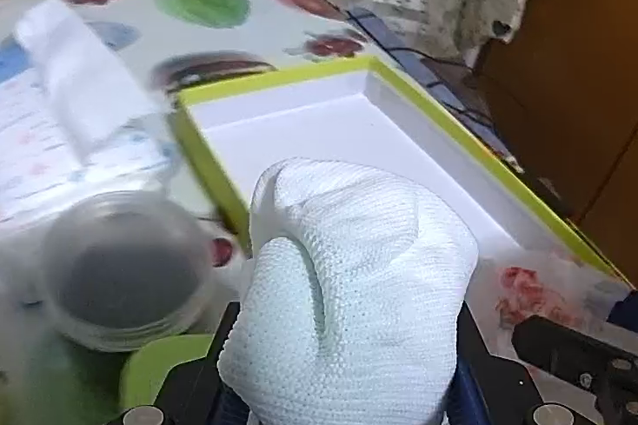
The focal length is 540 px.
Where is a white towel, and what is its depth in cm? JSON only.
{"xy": [342, 341], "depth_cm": 9.0}
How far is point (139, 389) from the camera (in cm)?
14.9
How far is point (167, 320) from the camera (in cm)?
17.3
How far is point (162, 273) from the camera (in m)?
0.19
